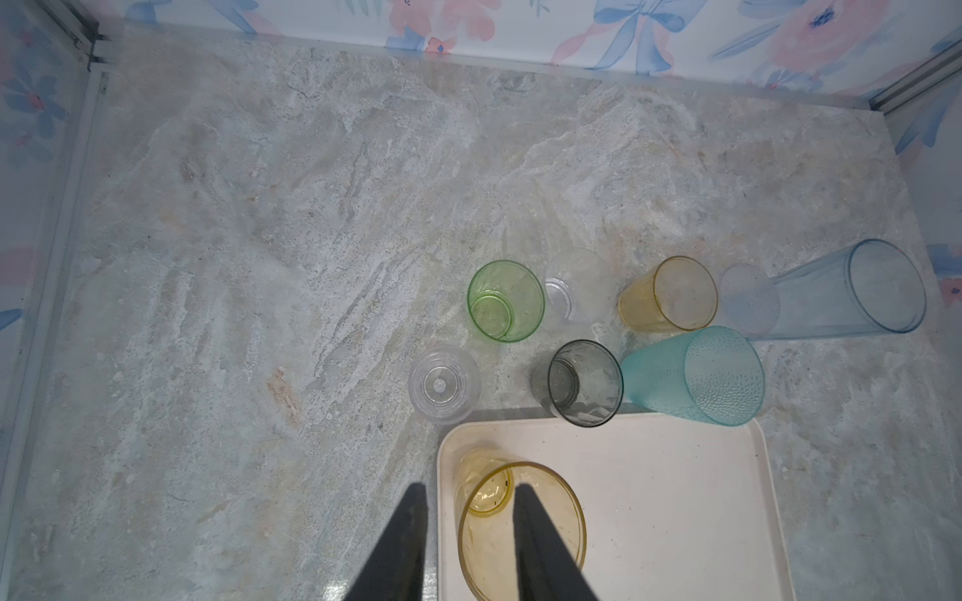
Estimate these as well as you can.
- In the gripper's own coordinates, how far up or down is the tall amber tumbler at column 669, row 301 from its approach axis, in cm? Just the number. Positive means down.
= 6.1
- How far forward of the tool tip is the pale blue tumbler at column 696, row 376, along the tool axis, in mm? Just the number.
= 165
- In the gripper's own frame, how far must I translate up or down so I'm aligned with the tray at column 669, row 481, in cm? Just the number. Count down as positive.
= 24.1
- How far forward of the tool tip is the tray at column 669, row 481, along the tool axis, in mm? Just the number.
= 187
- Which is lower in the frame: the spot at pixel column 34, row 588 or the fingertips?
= the spot at pixel column 34, row 588
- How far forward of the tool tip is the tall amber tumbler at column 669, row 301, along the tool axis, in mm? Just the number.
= 240
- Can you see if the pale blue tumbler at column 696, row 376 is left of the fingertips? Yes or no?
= no
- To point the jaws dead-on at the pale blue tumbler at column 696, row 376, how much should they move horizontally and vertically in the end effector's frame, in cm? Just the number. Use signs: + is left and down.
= [-18.7, 9.0]
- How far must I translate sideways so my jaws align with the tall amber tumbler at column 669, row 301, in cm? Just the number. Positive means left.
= -19.5
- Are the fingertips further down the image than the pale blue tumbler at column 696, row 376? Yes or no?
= yes
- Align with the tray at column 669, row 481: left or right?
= right
